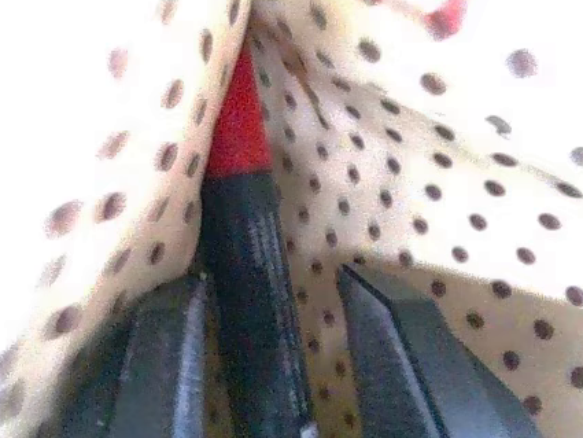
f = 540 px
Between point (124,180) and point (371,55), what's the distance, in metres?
0.039 m
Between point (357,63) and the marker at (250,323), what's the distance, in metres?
0.046 m
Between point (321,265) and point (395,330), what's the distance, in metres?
0.042 m
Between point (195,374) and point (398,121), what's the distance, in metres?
0.058 m
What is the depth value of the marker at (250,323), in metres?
0.095 m
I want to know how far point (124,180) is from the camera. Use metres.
0.070 m
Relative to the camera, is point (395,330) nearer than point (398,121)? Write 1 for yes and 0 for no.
1
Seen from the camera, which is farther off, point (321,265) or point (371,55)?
Point (321,265)
